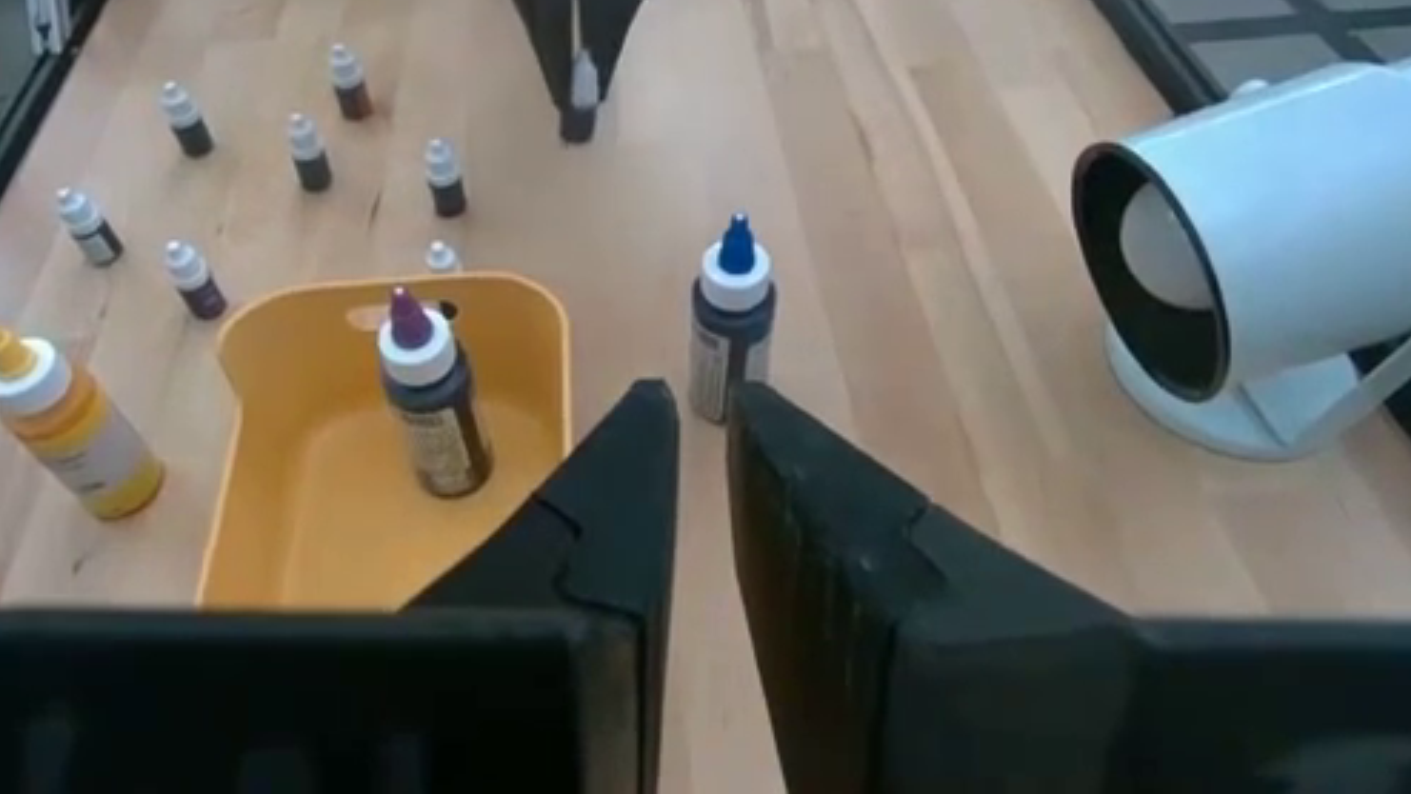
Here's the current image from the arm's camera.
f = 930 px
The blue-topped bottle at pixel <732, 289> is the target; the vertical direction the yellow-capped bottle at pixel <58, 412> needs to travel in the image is up.
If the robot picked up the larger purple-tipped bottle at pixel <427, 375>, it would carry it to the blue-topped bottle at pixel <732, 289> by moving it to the right in the frame.
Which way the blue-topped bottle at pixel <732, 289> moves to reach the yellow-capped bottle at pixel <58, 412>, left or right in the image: left.
